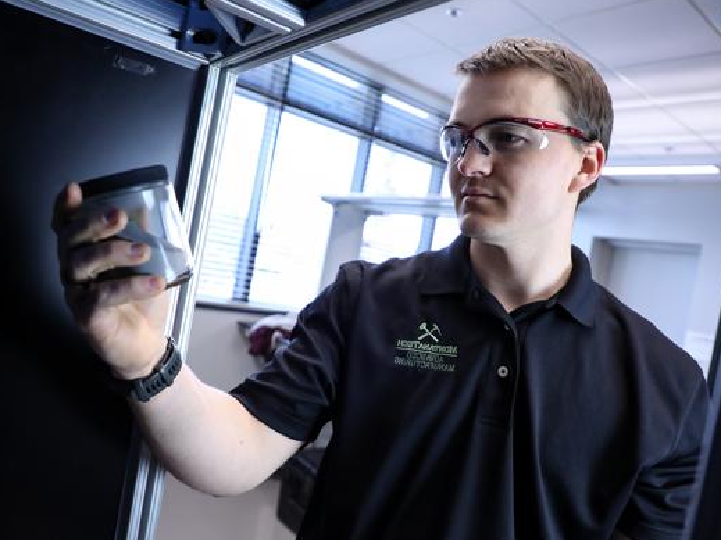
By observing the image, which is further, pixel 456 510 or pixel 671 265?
pixel 671 265

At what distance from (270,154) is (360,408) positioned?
317 cm

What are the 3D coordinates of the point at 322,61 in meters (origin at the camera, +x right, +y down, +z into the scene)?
(-0.27, -1.48, 3.93)

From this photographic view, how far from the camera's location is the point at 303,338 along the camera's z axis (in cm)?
85

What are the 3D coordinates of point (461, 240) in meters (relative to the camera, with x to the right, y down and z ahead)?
(0.17, -0.05, 0.93)

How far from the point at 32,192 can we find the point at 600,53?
3.32m

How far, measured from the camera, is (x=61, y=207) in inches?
18.6

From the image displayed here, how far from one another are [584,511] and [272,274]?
3270 mm

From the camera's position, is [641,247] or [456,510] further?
[641,247]

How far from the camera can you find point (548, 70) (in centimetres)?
80

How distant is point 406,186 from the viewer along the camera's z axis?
4789 millimetres

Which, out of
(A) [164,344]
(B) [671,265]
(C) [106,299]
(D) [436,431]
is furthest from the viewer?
(B) [671,265]

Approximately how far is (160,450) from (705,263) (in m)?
4.91

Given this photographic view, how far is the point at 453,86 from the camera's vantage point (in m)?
4.18

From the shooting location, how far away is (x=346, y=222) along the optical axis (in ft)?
9.37

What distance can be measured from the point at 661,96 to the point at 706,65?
53cm

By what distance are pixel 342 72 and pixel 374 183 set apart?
35.1 inches

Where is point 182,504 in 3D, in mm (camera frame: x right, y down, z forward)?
(-776, 1023, 2395)

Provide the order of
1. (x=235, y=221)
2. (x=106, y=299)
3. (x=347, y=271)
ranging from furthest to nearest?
(x=235, y=221)
(x=347, y=271)
(x=106, y=299)

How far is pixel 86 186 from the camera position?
474 millimetres

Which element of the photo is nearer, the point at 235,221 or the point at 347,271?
the point at 347,271

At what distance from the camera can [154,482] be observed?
752 mm

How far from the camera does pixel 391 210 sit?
8.43ft
